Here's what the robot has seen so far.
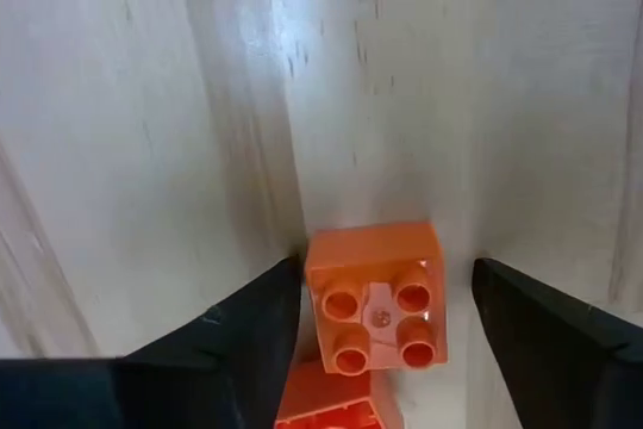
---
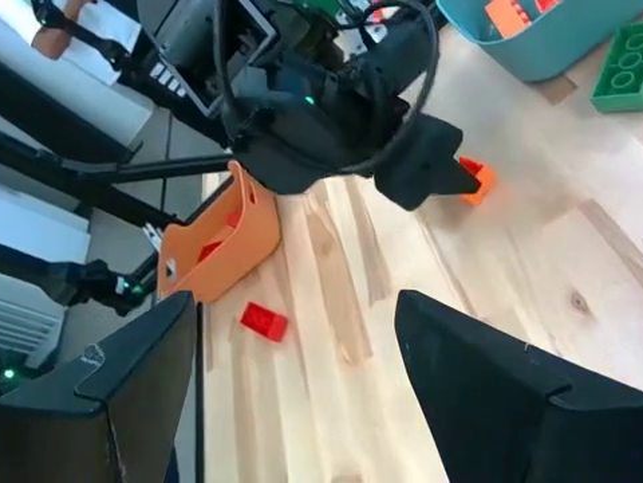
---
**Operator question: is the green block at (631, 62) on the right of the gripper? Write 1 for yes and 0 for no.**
1

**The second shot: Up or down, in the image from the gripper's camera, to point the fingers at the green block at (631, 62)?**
up

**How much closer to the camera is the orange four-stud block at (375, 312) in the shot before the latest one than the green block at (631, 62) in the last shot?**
0.232 metres

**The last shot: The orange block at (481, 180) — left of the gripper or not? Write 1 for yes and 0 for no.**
0

